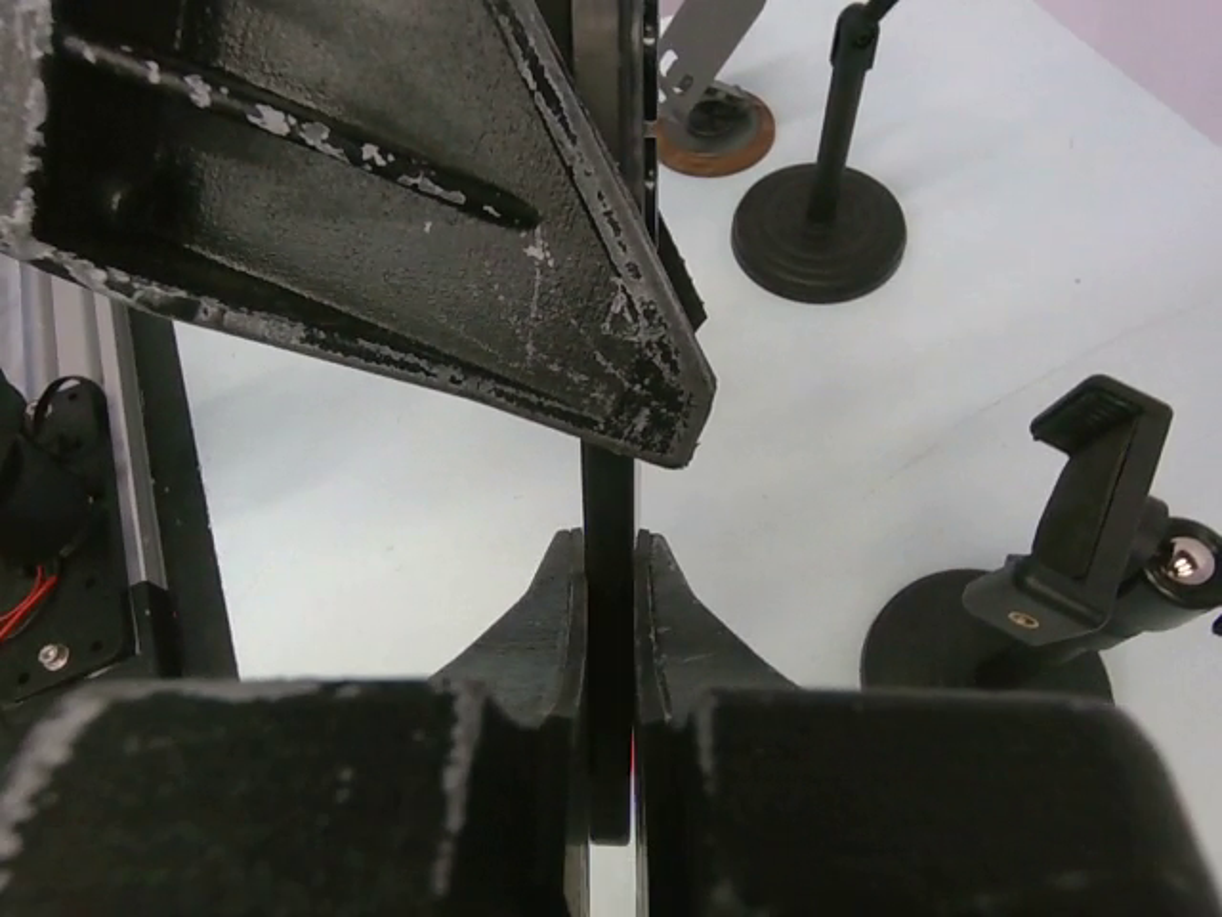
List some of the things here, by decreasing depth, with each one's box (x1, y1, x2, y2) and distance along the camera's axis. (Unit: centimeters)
brown round base stand: [657, 94, 775, 178], 53.7 cm
black phone holder stand: [731, 0, 907, 304], 47.7 cm
black round base stand: [731, 164, 907, 304], 47.1 cm
black round base stand: [861, 569, 1113, 701], 35.9 cm
black phone holder stand: [861, 376, 1222, 699], 18.9 cm

